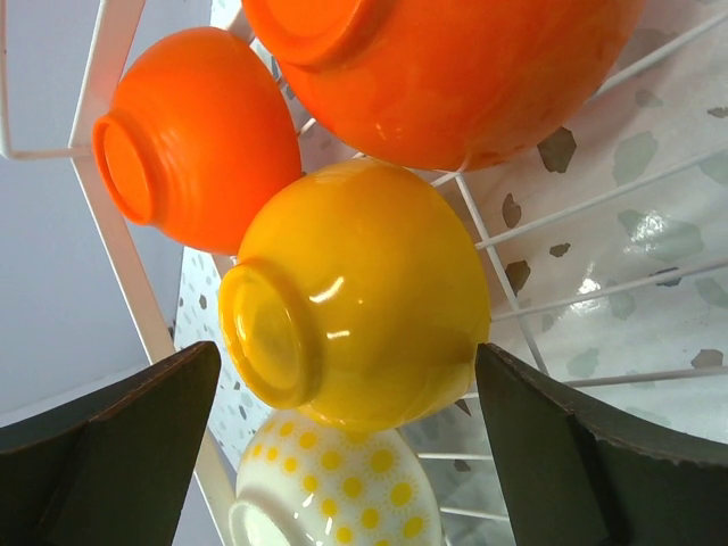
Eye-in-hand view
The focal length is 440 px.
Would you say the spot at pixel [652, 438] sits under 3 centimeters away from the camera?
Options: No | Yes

No

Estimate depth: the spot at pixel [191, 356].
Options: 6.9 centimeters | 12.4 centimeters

12.4 centimeters

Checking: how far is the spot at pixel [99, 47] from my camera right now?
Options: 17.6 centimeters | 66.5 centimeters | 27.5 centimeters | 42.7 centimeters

17.6 centimeters

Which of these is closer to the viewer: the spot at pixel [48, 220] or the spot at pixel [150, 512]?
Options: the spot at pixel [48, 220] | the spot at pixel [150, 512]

the spot at pixel [150, 512]

